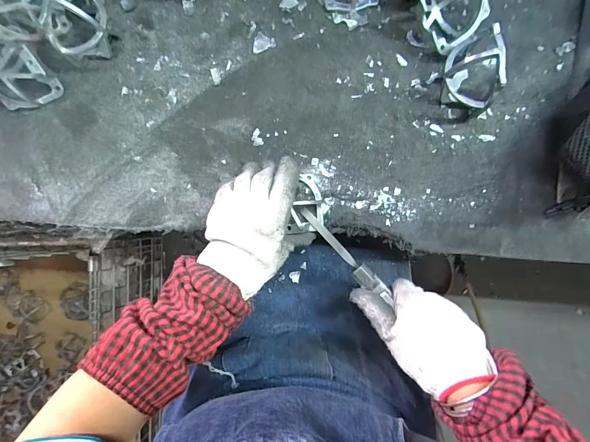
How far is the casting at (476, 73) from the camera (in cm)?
35.6
